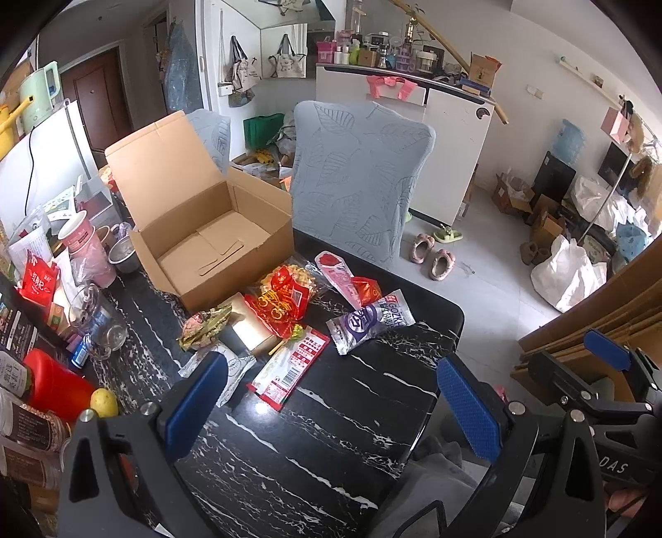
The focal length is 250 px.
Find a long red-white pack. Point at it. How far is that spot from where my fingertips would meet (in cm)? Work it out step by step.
Where the fingertips would meet: pixel (329, 346), depth ≈ 13.1 cm
Long red-white pack: pixel (290, 364), depth ≈ 34.6 cm
Ahead = object depth - fingertip depth = 34.6 - 13.1 = 21.5 cm
Right of the fingertips ≈ -5.6 cm
Down from the fingertips ≈ 8.6 cm
Straight-line distance = √(ahead² + right² + down²) = √(21.5² + (-5.6)² + 8.6²) = 23.8 cm
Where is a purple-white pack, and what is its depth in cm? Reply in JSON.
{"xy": [368, 321], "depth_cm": 36.6}
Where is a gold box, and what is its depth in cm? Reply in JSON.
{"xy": [248, 327], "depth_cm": 35.0}
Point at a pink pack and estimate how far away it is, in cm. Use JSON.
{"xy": [337, 273], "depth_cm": 44.3}
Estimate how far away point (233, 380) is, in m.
0.303
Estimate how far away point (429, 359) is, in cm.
36.6
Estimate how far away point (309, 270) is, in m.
0.441
